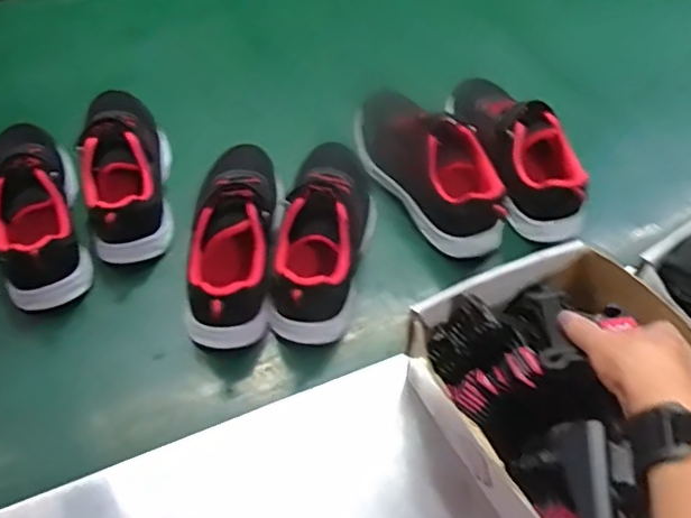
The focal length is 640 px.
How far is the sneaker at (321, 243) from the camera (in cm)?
63.7
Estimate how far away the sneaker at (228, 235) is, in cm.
63.1
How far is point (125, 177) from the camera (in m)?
0.65
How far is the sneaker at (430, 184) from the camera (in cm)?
70.0
